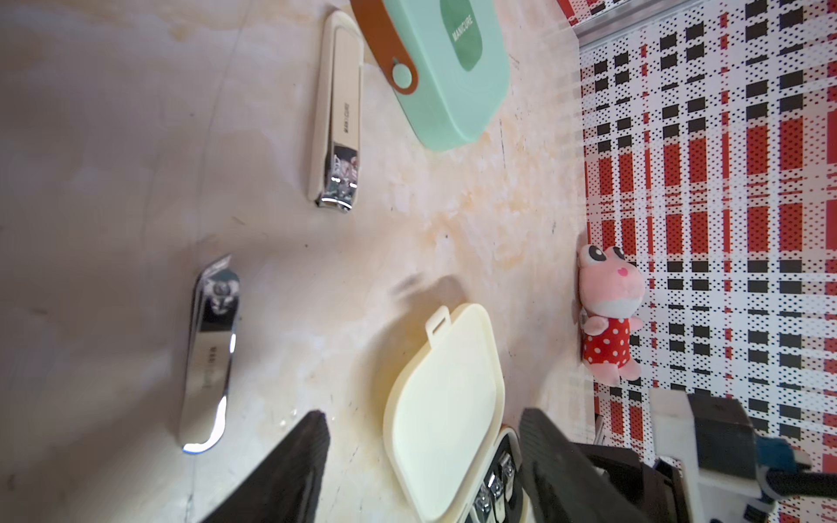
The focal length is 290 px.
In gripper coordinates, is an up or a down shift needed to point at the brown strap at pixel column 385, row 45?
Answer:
up
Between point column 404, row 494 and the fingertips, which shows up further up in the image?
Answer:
the fingertips
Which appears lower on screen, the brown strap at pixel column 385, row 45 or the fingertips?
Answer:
the fingertips
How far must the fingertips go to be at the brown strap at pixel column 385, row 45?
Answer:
about 0.163 meters
